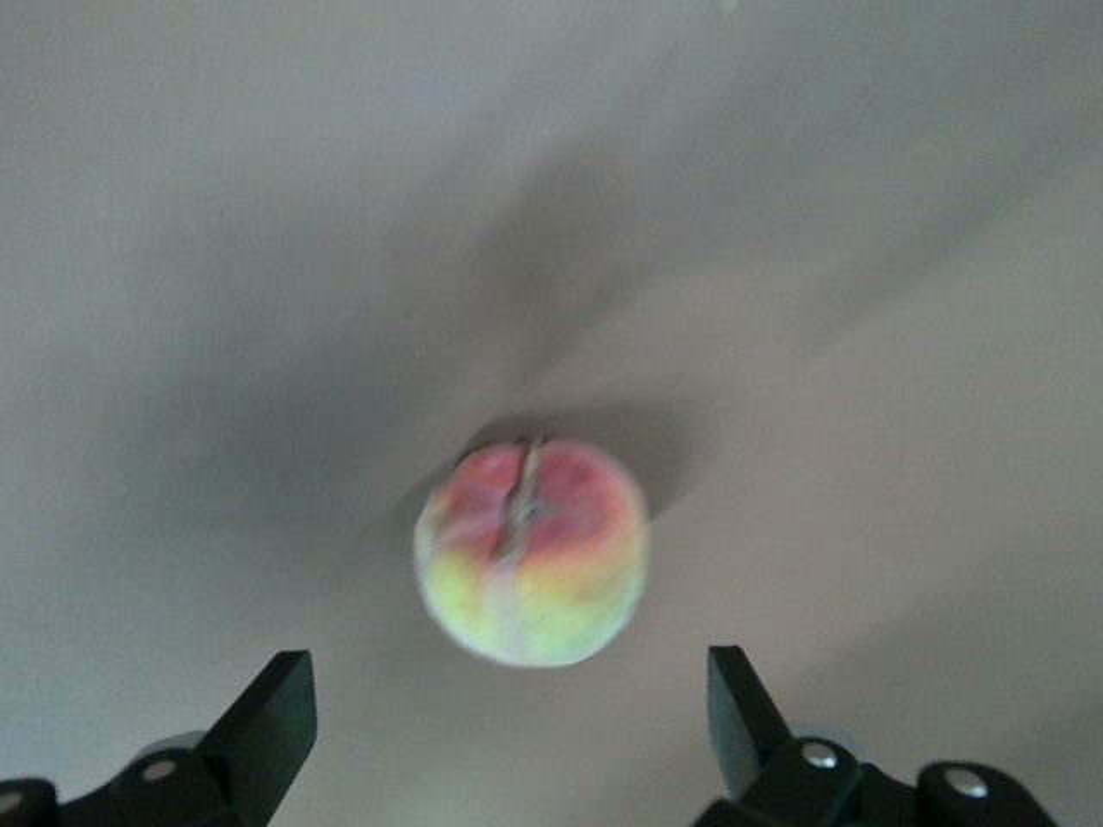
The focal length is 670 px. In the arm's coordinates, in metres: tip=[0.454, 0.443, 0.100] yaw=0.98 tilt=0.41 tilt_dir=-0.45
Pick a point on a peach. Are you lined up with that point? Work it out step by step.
Peach: pixel (531, 552)
Where the gripper would land: (508, 495)
Error right in the picture ≈ 0.007 m
Error up in the picture ≈ -0.011 m
Picture right, in the arm's axes = (cos(yaw), sin(yaw)) = (cos(0.98), sin(0.98)) = (0.557, 0.830)
Picture up, in the arm's axes = (-sin(yaw), cos(yaw)) = (-0.830, 0.557)
Move = error right * picture right + error up * picture up = 0.007 * (0.557, 0.830) + (-0.011) * (-0.830, 0.557) = (0.013, 0.000) m
Goal = tip + move = (0.454, 0.443) + (0.013, 0.000) = (0.467, 0.443) m
Length of the move = sqrt(0.013^2 + 0.000^2) = 0.013 m
Lined up (within 0.02 m)? 0.013 < 0.02, so yes
